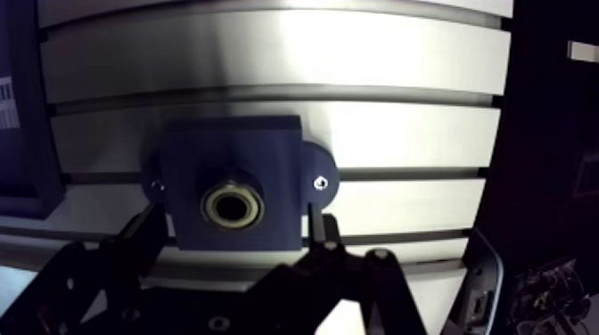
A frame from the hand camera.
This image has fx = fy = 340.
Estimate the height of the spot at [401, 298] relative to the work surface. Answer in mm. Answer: Roughly 114 millimeters
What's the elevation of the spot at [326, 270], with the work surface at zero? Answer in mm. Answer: Roughly 98 millimeters
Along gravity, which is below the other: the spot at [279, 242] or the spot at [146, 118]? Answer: The spot at [146, 118]
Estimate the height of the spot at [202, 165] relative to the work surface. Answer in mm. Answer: Roughly 25 millimeters
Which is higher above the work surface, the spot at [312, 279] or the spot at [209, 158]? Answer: The spot at [312, 279]
